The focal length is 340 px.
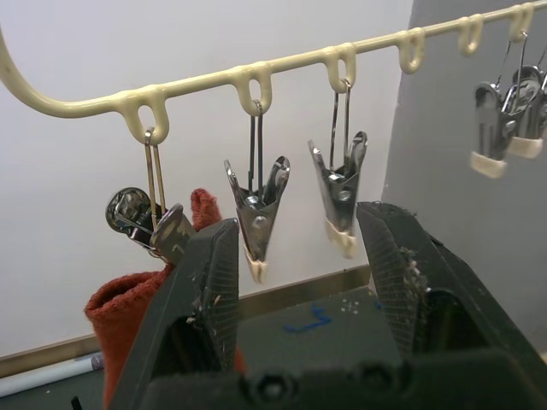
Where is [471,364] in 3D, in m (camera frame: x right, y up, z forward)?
(0.030, -0.025, 0.052)

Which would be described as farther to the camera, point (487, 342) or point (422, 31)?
point (422, 31)

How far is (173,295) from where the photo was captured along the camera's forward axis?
0.068m

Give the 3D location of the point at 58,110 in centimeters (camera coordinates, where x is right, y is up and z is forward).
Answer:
(-9.4, 3.9, 14.3)

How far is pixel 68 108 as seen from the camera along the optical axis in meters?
0.145

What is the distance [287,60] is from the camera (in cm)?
19.0

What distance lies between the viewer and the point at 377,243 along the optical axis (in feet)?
0.284

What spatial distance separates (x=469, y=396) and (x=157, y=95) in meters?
0.164

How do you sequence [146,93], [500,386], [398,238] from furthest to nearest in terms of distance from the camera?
[146,93] > [398,238] > [500,386]

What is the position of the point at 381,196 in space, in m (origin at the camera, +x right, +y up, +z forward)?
(0.331, 0.020, 1.059)

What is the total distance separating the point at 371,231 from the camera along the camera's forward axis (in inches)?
3.62

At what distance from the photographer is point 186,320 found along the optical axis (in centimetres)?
6.3

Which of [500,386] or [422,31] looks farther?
[422,31]

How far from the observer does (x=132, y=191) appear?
7.22 inches

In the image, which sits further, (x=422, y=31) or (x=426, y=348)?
(x=422, y=31)

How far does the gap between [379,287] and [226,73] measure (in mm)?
138

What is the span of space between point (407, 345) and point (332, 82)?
180 millimetres

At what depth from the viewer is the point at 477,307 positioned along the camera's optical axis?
0.062 m

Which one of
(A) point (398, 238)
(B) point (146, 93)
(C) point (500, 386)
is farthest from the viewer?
(B) point (146, 93)

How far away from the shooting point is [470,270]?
2.69 inches

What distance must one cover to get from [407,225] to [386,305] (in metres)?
0.020
